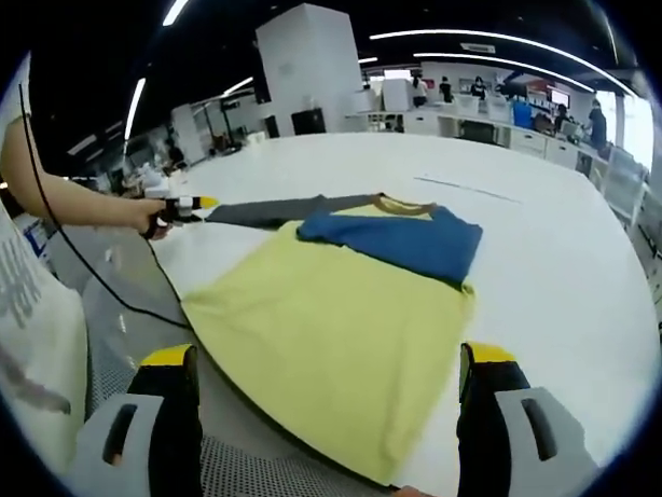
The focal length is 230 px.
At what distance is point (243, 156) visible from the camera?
49.29 inches

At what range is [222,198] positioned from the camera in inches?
26.83

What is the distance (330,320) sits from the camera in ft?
0.85

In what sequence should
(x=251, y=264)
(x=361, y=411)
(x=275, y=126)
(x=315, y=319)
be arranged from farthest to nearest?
(x=275, y=126) > (x=251, y=264) > (x=315, y=319) > (x=361, y=411)

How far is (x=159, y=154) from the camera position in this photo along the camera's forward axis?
4.26 metres

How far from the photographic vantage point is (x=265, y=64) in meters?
2.54

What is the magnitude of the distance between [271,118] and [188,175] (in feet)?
8.02

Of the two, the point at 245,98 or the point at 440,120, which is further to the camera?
the point at 245,98

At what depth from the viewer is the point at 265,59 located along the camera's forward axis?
248.5cm

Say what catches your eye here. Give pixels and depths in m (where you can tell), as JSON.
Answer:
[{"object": "black cable", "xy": [114, 295]}, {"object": "dark grey sleeve", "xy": [278, 210], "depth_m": 0.514}, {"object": "white table", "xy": [548, 270]}]

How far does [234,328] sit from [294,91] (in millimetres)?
3317

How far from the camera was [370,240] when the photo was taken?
36.0 centimetres

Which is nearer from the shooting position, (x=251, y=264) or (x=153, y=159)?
(x=251, y=264)

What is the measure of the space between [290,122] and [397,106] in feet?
5.35

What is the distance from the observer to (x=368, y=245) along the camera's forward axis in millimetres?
354

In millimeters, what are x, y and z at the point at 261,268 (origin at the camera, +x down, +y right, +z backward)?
(33, -112, -355)

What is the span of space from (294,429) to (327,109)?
10.296ft

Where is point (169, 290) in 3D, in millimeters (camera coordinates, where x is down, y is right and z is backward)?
(80, -306, -350)
